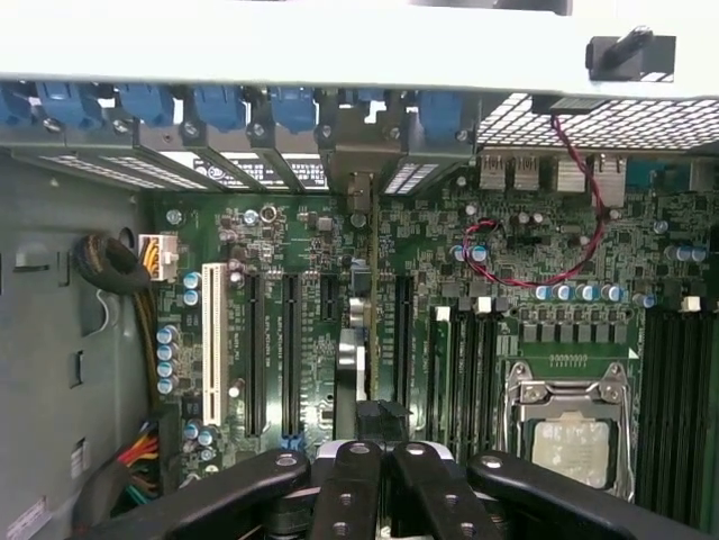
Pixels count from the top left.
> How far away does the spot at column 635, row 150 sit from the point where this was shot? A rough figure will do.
Approx. 8 inches
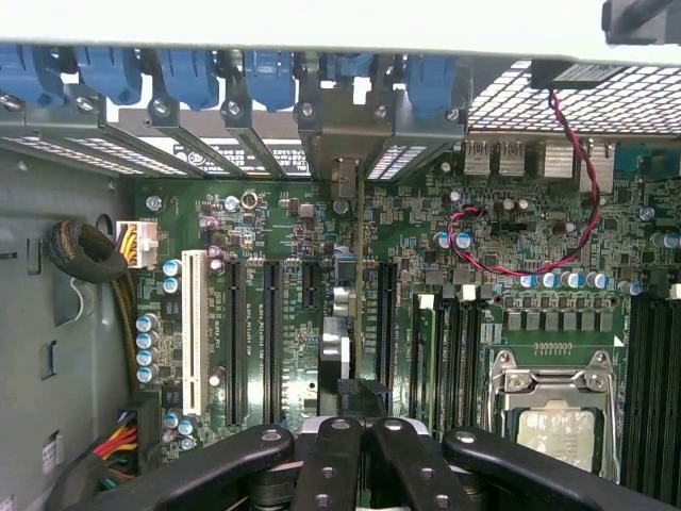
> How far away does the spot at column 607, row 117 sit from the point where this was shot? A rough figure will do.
Approx. 6 inches
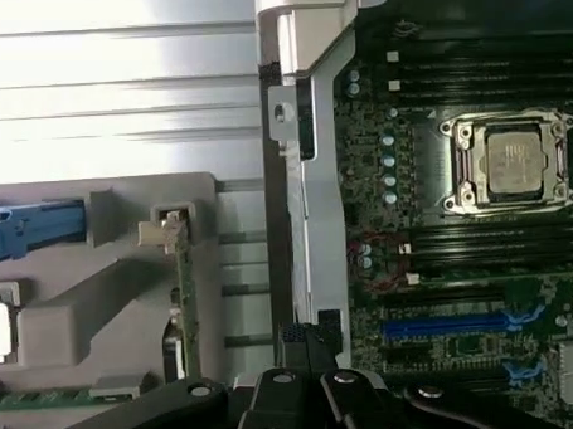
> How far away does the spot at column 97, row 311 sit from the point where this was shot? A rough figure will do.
Approx. 11 inches
